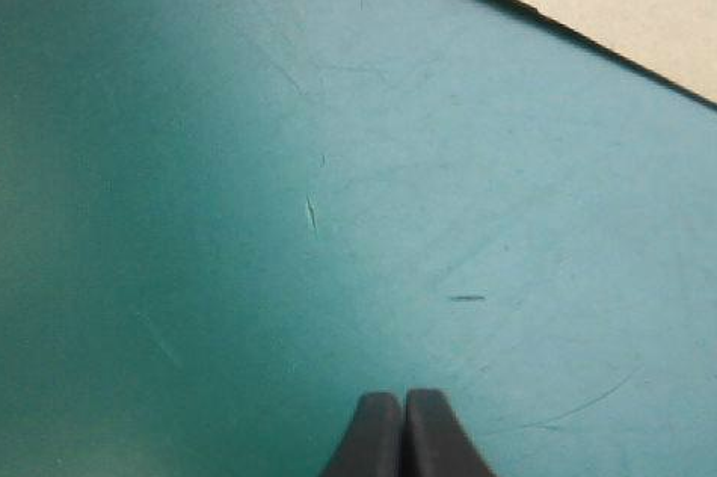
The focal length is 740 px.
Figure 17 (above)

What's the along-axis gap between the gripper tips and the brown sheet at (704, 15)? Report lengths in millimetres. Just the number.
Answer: 131
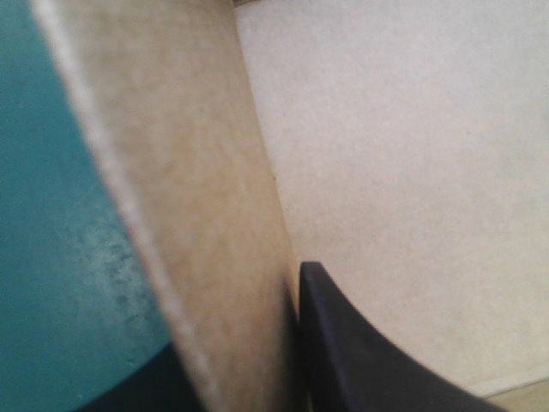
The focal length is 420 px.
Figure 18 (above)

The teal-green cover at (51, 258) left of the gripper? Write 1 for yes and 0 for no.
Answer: 1
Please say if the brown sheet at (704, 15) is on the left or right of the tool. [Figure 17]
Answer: right
